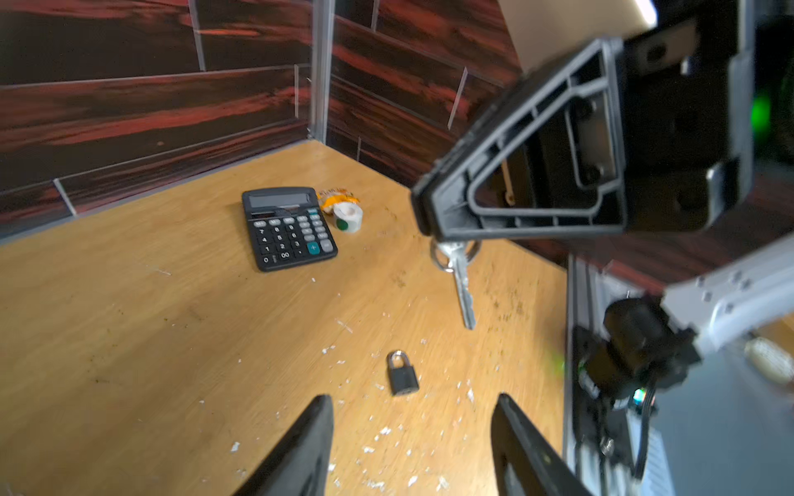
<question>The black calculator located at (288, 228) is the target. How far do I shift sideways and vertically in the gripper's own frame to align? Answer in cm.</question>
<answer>left by 19.2 centimeters, down by 8.0 centimeters</answer>
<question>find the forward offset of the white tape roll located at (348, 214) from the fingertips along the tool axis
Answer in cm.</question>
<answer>about 42.4 centimeters</answer>
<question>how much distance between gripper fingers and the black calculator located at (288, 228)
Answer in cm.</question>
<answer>about 41.5 centimeters</answer>
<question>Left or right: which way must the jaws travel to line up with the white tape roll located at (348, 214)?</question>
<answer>left</answer>
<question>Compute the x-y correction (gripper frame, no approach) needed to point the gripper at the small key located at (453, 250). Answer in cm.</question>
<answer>right by 1.6 centimeters, up by 4.6 centimeters</answer>
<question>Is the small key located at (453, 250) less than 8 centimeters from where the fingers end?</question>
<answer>yes</answer>
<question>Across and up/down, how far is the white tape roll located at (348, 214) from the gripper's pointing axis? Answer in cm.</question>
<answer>left by 10.5 centimeters, down by 8.1 centimeters</answer>
